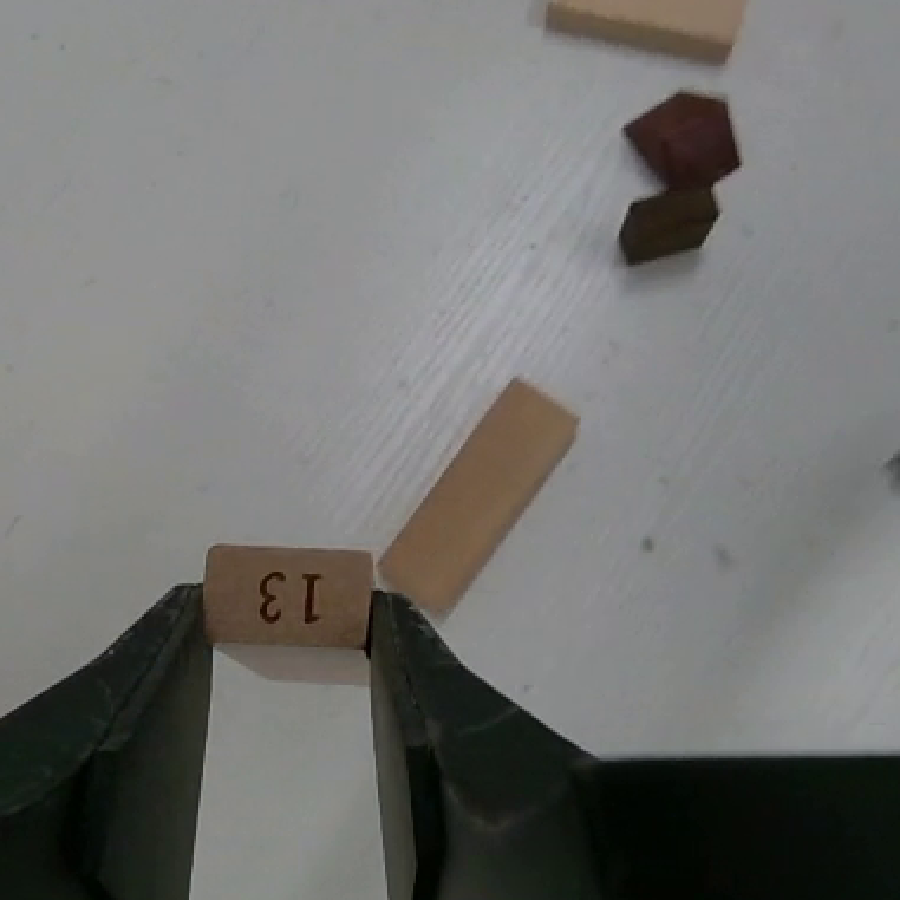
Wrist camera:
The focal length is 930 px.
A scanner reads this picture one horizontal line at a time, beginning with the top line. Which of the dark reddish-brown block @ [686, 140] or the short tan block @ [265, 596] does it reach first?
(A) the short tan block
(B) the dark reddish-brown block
(B) the dark reddish-brown block
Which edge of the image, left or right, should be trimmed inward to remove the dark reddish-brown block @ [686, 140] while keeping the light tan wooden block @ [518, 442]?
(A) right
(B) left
(A) right
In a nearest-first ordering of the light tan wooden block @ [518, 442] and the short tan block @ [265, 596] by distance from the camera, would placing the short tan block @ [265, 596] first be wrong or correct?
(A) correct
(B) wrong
(A) correct
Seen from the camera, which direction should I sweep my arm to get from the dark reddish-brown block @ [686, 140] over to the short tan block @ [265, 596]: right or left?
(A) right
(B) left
(B) left
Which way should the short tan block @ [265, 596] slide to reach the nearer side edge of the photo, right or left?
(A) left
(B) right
(A) left
